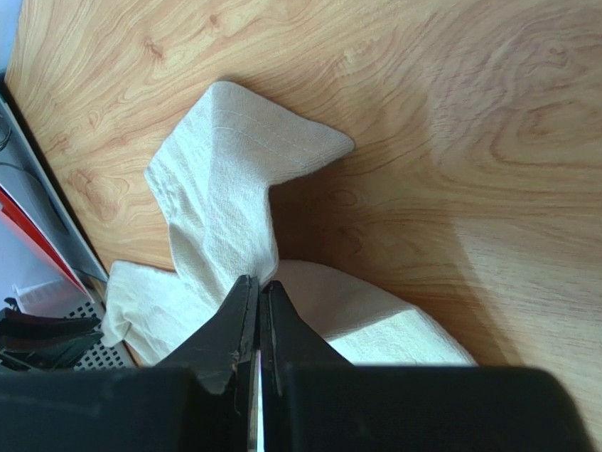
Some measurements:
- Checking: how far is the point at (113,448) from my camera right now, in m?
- approx. 0.029 metres
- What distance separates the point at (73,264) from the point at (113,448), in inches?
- approx. 29.9 inches
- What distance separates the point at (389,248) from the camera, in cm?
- approx. 15.2 centimetres
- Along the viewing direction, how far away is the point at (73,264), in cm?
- approx. 70.2 centimetres
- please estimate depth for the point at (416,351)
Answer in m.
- approx. 0.156 metres
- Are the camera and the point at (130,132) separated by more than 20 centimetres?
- yes
